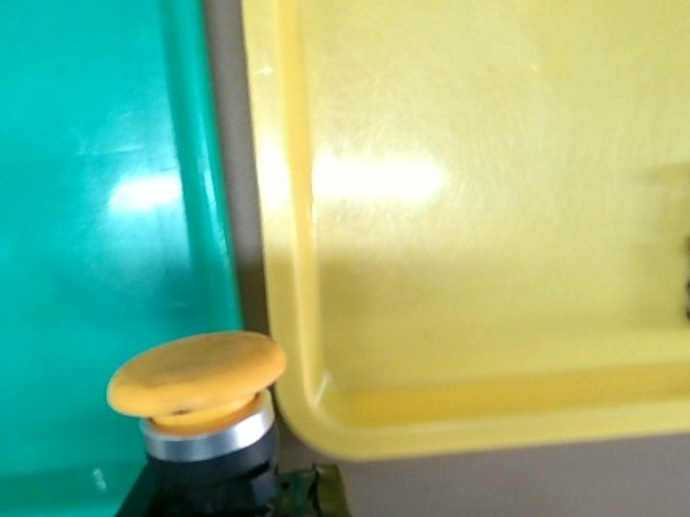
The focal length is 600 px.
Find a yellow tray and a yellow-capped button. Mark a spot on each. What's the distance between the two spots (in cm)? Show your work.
Yellow tray: at (497, 96), depth: about 27.6 cm
Yellow-capped button: at (195, 385), depth: about 12.7 cm
Difference in the image plane: about 16.0 cm
Depth difference = 27.6 - 12.7 = 14.9 cm
Straight-line distance = sqrt(difference in the image plane^2 + depth difference^2) = sqrt(16.0^2 + 14.9^2) = 21.9 cm
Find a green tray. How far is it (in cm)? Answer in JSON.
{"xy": [6, 226], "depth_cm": 27.9}
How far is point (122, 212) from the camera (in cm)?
27.9
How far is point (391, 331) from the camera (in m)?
0.29
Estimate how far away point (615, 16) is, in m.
0.27
